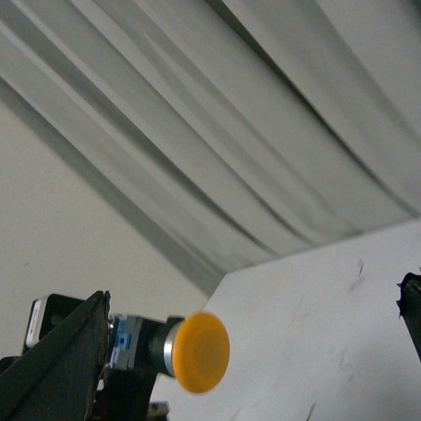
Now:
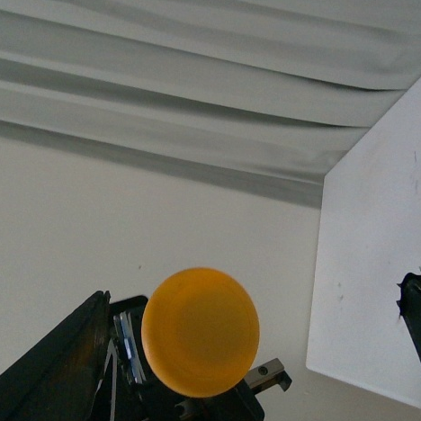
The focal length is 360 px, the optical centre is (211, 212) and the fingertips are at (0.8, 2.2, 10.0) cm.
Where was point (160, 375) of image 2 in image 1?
[178, 372]
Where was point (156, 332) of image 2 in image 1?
[185, 345]
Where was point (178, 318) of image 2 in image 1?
[198, 341]
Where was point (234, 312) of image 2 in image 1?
[223, 350]
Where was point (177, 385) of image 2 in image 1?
[185, 383]
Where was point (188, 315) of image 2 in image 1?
[203, 341]
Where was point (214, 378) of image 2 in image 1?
[205, 384]
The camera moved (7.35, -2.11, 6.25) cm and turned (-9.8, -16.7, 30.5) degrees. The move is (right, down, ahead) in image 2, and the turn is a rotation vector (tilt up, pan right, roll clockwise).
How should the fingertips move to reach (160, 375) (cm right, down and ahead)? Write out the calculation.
In image 1: (178, 372)
Lens distortion: small
Without the rotation = (178, 372) rotated by (9.8, 16.7, -30.5) degrees = (348, 278)
Shift in x = 348 - 160 = 188 px
Pixels from centre = 348 - 211 = 137 px
Depth = (focal length * move right - pixels from centre * move ahead) / shift = (360 * 7.35 - 137 * 6.25) / 188 = (2646 - 856.25) / 188 = 1789.75 / 188 = 9.5 cm
Right of the camera = (x - centre x) * depth / focal length = (160 - 211) * 9.5 / 360 = -1.3 cm
Down from the camera = (y - centre y) * depth / focal length = (375 - 212) * 9.5 / 360 = 4.3 cm
Offset = (right, down, depth) - fingertips = (-1.3, 4.3, 9.5) - (0.8, 2.2, 10.0) = (-2.1, 2.1, -0.5) cm
Between the fingers? maybe
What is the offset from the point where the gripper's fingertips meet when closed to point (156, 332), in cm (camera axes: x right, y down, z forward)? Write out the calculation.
In image 1: (185, 345)
Lens distortion: small
Without the rotation = (185, 345) rotated by (9.8, 16.7, -30.5) degrees = (341, 253)
Shift in x = 341 - 156 = 185 px
Pixels from centre = 341 - 211 = 130 px
Depth = (focal length * move right - pixels from centre * move ahead) / shift = (360 * 7.35 - 130 * 6.25) / 185 = (2646 - 812.5) / 185 = 1833.5 / 185 = 9.9 cm
Right of the camera = (x - centre x) * depth / focal length = (156 - 211) * 9.9 / 360 = -1.5 cm
Down from the camera = (y - centre y) * depth / focal length = (332 - 212) * 9.9 / 360 = 3.3 cm
Offset = (right, down, depth) - fingertips = (-1.5, 3.3, 9.9) - (0.8, 2.2, 10.0) = (-2.3, 1.1, -0.1) cm
Between the fingers? maybe
